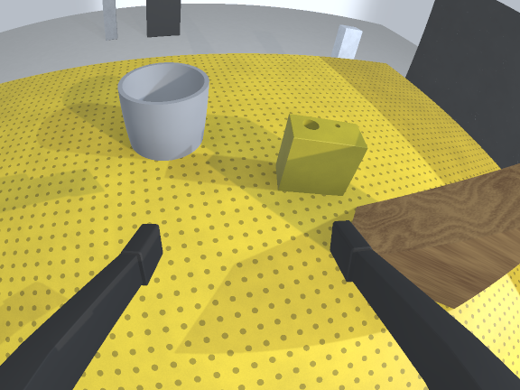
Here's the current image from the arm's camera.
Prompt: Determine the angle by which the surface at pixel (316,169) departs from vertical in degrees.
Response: About 0°

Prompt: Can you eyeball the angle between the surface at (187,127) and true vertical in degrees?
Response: About 3°

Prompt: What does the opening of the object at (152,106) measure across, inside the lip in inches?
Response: About 3.2 inches

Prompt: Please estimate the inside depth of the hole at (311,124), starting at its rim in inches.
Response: About 0.3 inches

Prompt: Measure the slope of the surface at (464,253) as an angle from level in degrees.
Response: About 90°

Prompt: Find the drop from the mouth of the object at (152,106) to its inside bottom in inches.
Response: About 2.4 inches

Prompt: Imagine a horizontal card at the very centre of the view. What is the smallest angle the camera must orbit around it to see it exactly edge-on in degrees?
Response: About 49°

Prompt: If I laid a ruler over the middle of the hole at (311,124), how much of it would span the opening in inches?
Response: About 0.6 inches

